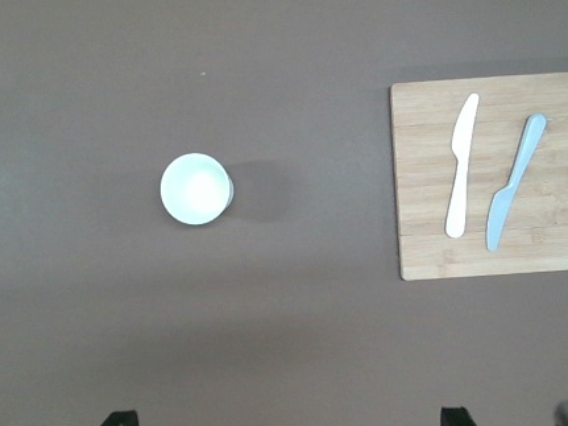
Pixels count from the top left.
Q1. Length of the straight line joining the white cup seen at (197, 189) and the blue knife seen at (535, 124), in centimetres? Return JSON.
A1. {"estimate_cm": 41.0}

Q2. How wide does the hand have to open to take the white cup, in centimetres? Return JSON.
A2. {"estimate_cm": 7.7}

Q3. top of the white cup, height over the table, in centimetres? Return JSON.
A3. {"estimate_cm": 7.7}

